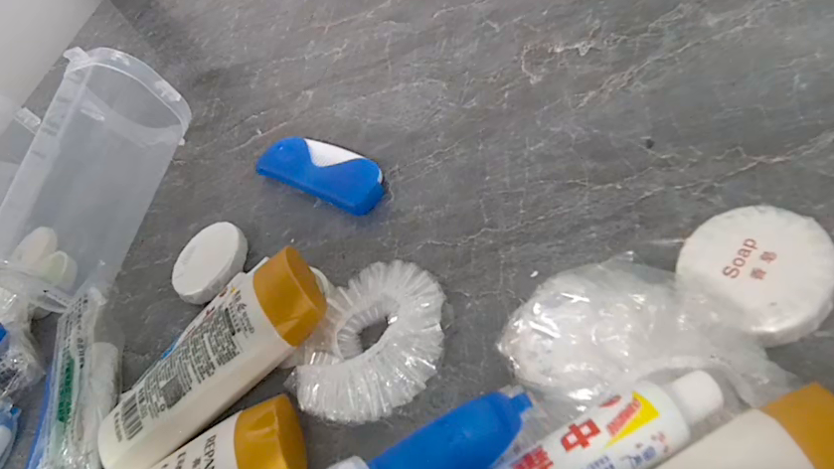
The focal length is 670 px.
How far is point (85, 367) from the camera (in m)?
0.342
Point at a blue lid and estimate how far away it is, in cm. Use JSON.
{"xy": [442, 458], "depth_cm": 19.0}
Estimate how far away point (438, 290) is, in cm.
26.7
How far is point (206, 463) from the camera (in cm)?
25.8
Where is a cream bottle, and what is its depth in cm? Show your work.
Position in the image: (257, 321)
Opposite edges: (104, 468), (310, 269)
Size in pixels = √((310 − 104)² + (468 − 269)²) = 286 px
Actual size ≈ 12.2 cm
Distance = focal length × actual size / size in pixels = 670 × 12.2 / 286 = 28.6 cm
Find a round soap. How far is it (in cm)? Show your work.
Position in the image: (761, 254)
Opposite edges: (731, 309), (806, 217)
Size in pixels = √((806 − 731)² + (309 − 217)²) = 119 px
Actual size ≈ 3.7 cm
Distance = focal length × actual size / size in pixels = 670 × 3.7 / 119 = 20.8 cm
